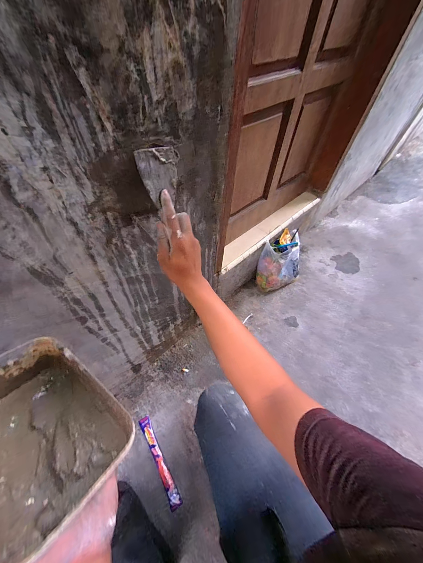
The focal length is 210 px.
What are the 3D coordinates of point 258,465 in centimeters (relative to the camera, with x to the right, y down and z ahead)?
(10.4, 40.7, 47.0)

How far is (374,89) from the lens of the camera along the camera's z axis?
859 millimetres

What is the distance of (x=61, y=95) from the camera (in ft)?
0.779

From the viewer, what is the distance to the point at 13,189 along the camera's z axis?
25.2cm

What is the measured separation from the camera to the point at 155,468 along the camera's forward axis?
726 millimetres

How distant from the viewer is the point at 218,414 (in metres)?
0.560

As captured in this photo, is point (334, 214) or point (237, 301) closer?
point (237, 301)

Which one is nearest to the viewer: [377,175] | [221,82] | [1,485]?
[1,485]

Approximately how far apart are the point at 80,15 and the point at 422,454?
1406mm

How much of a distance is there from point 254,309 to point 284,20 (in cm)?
97.1

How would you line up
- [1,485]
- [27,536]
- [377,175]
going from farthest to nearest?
[377,175], [1,485], [27,536]

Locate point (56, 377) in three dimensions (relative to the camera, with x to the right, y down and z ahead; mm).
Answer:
(-242, 150, 332)

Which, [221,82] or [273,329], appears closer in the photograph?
[221,82]

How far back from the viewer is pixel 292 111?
715mm

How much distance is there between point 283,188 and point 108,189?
3.001ft

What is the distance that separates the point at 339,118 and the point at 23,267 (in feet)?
3.939

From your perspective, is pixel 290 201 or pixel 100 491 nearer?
pixel 100 491

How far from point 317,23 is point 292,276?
89.9 cm

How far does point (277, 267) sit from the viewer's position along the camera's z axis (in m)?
1.079

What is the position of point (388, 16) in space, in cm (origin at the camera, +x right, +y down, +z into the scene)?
(57.4, -86.0, 69.1)

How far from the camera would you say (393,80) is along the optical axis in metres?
0.913

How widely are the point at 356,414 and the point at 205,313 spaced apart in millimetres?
875

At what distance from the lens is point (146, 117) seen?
309mm
